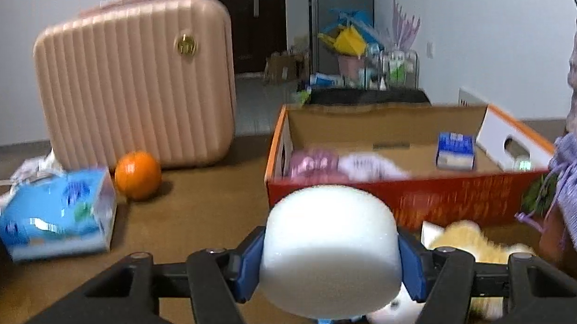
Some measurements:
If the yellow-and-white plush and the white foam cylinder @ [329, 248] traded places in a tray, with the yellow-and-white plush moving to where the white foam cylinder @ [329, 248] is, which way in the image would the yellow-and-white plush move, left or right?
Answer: Left
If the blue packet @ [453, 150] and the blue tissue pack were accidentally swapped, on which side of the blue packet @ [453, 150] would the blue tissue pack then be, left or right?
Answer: Right
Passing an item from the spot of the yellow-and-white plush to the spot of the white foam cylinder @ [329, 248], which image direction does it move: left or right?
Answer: Left
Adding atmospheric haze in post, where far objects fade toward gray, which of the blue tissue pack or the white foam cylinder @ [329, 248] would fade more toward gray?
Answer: The blue tissue pack
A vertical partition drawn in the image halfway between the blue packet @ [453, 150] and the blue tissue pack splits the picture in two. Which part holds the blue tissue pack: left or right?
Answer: Left
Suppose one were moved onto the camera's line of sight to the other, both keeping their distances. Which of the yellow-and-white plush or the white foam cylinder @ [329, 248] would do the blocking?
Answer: The white foam cylinder
